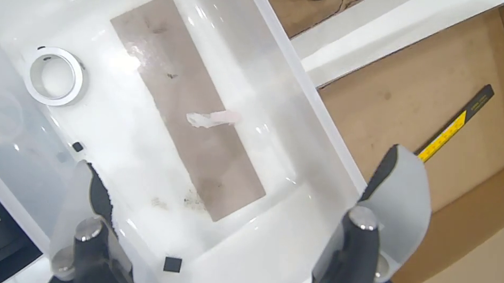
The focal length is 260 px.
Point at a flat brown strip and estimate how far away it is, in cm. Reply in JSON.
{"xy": [190, 114], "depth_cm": 24.6}
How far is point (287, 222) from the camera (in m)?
0.278
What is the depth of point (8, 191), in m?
0.144
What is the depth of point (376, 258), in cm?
7.3
